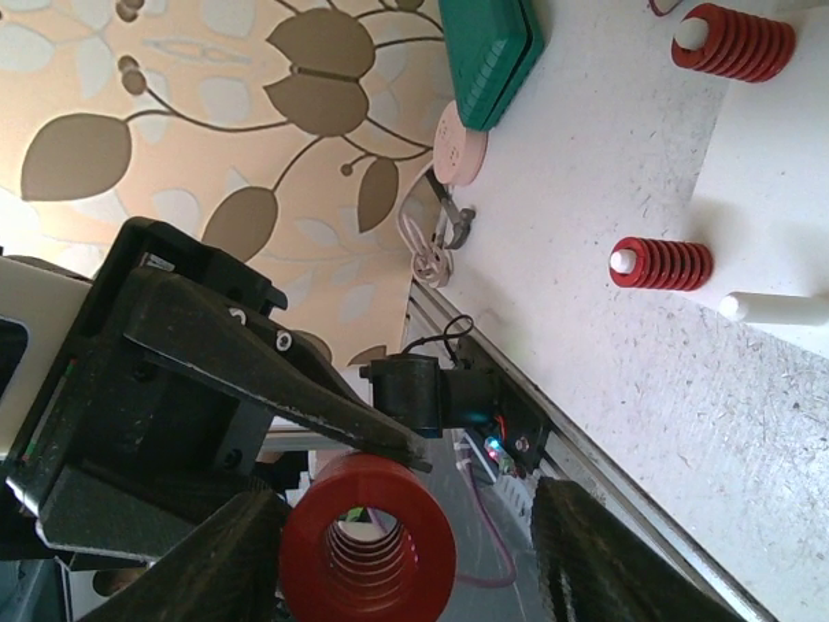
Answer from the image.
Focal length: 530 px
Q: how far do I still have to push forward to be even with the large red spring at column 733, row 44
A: 23.2 cm
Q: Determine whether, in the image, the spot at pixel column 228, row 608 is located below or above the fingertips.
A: below
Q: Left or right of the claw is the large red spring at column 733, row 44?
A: right
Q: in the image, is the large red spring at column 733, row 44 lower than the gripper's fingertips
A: no
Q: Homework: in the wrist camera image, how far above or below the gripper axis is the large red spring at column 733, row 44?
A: 8.0 cm up
